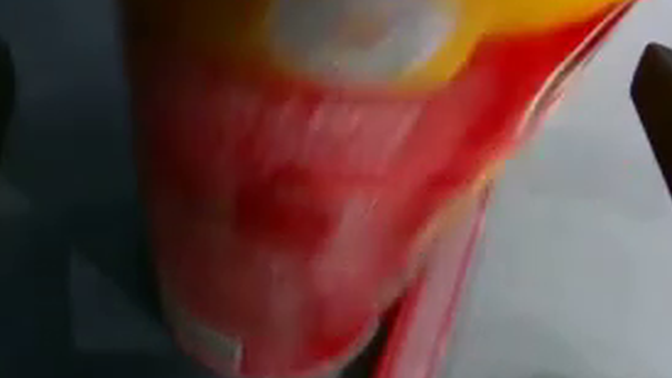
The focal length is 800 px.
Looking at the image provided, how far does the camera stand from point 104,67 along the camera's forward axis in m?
0.25

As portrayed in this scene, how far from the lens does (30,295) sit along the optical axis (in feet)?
0.73

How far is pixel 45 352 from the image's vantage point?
0.22m

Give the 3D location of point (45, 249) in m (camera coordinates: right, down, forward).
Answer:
(-0.084, 0.017, 0.228)

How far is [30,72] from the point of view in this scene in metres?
0.25

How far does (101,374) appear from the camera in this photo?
0.713 ft

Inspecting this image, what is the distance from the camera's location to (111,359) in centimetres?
21.9

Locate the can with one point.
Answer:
(342, 116)

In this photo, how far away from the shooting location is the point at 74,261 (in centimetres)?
22.8

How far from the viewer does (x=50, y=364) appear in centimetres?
21.7
